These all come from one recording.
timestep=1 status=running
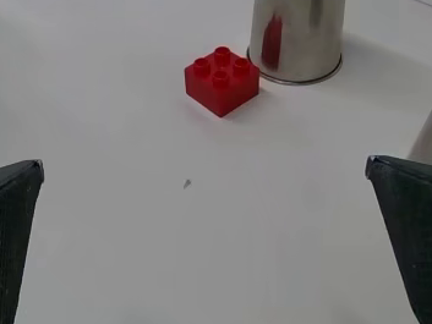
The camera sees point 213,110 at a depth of 281 mm.
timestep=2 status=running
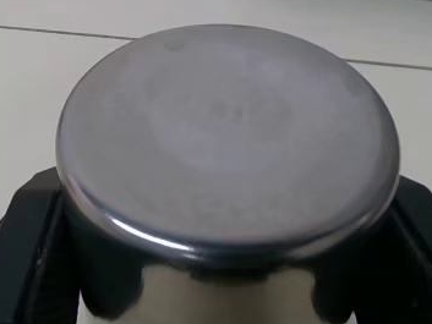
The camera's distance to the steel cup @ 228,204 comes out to 61 mm.
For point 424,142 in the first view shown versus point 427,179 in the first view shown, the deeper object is point 424,142 in the first view shown.
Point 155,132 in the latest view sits 68 mm from the camera.
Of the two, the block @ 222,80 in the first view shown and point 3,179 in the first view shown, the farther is the block @ 222,80 in the first view shown.
